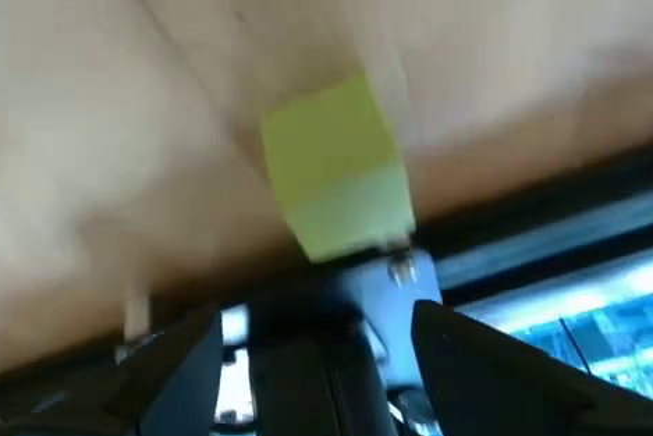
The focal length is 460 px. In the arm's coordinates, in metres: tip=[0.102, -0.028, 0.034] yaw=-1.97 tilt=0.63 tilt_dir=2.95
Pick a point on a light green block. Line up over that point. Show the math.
Light green block: pixel (336, 169)
Spot straight below the gripper: (303, 263)
Gap right in the image ≈ 0.007 m
Gap up in the image ≈ 0.027 m
Image right, in the arm's axes = (cos(yaw), sin(yaw)) = (cos(-1.97), sin(-1.97)) = (-0.389, -0.921)
Image up, in the arm's axes = (-sin(yaw), cos(yaw)) = (0.921, -0.389)
Move = gap right · image right + gap up · image up = 0.007 · (-0.389, -0.921) + 0.027 · (0.921, -0.389) = (0.022, -0.017) m
New position = tip + move = (0.102, -0.028) + (0.022, -0.017) = (0.124, -0.045) m
Length of the move = √(0.022² + (-0.017)²) = 0.028 m
Lined up before the move (within 0.02 m)? 0.028 ≥ 0.02, so no
